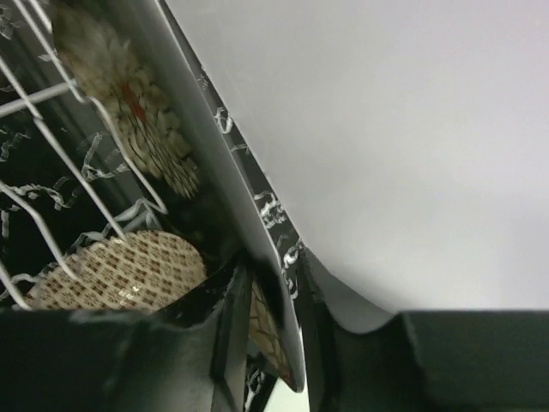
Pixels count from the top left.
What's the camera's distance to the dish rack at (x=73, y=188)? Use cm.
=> 25.9
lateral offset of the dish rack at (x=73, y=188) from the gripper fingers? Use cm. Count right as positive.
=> -15.7
